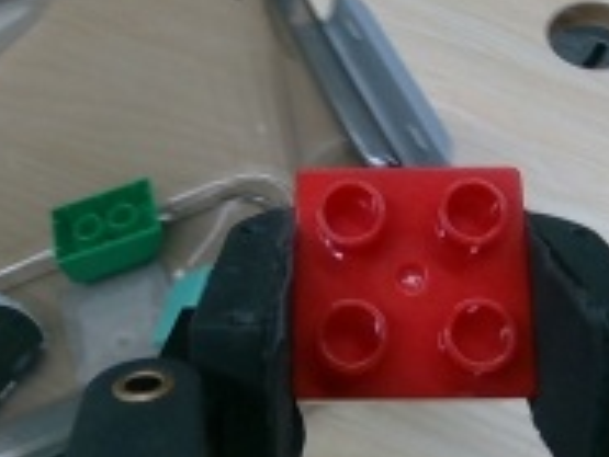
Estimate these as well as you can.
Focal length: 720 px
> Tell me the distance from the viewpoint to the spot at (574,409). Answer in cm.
around 7.9 centimetres
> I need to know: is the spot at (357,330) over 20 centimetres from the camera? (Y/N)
N
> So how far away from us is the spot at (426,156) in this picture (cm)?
around 22.4 centimetres
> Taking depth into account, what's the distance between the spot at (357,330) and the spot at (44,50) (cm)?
around 22.9 centimetres
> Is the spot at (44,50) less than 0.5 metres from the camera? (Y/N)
Y
